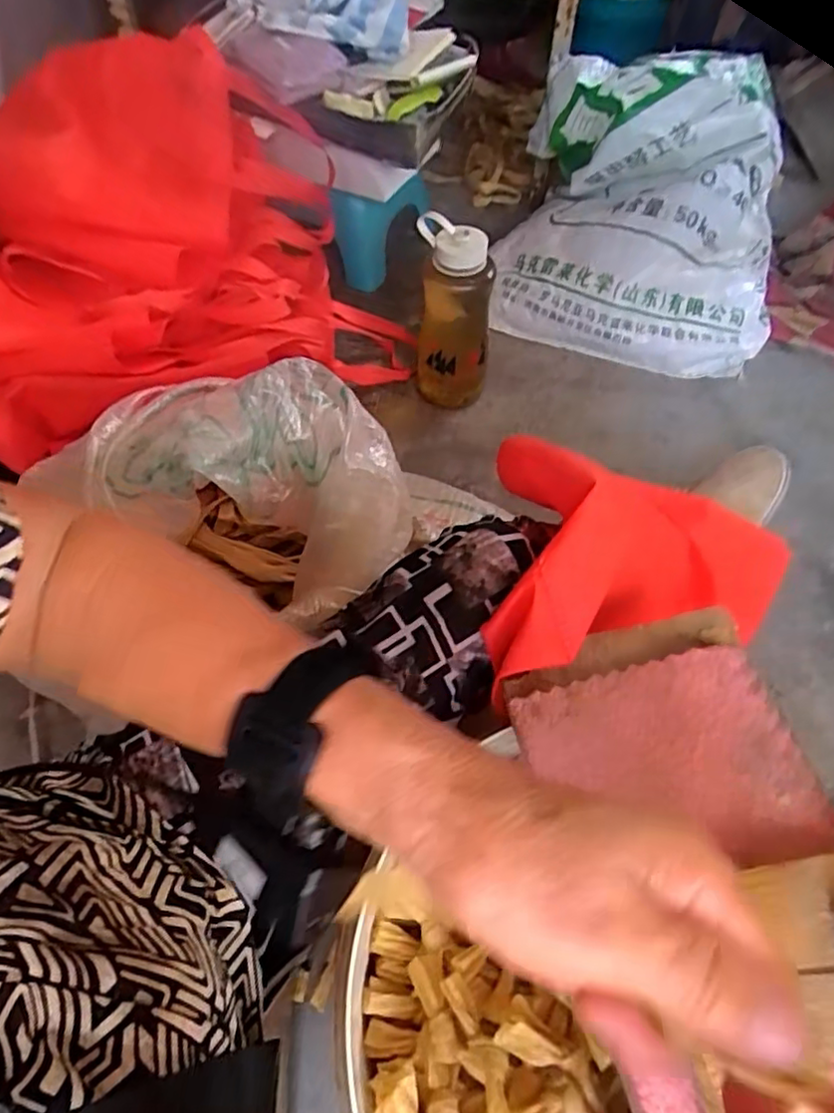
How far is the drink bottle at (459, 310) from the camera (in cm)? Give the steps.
Edges: (456, 224), (454, 410)
Real span ≈ 25.9 cm
Apparent span = √((456 - 454)² + (410 - 224)²) = 186 px
Focal length ≈ 630 px
Depth = focal length × real span / apparent span = 630 × 25.9 / 186 = 87.7 cm
